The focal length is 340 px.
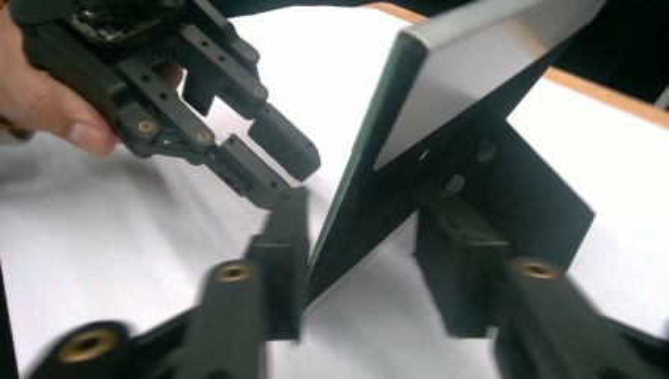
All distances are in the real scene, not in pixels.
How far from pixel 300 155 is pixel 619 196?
0.248 m

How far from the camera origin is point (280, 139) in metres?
0.174

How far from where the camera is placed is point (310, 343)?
0.552 feet

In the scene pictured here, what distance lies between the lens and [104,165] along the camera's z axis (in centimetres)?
25.0

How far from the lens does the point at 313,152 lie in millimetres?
177

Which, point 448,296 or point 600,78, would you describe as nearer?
point 448,296

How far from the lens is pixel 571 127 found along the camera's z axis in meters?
0.325

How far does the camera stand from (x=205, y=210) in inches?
8.85

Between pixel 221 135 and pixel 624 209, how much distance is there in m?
0.313

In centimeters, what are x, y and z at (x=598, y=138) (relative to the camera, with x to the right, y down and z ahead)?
(24.3, -4.7, 31.3)

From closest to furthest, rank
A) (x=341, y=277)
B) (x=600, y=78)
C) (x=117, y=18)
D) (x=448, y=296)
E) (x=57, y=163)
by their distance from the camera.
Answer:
(x=448, y=296) → (x=117, y=18) → (x=341, y=277) → (x=57, y=163) → (x=600, y=78)

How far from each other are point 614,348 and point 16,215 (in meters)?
0.289

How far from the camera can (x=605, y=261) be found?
0.214 meters

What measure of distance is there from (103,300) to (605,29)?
179.5cm

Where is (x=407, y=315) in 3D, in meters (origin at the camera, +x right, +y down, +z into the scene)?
(0.039, 0.067, 0.181)

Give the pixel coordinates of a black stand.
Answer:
[537,190]

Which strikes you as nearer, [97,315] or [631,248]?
[97,315]

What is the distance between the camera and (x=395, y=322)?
178mm
